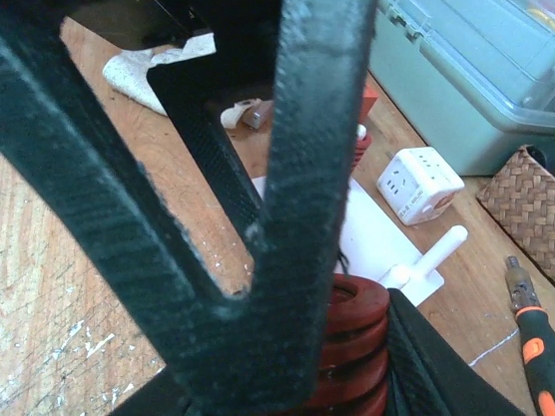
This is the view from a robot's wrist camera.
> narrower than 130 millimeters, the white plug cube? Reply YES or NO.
YES
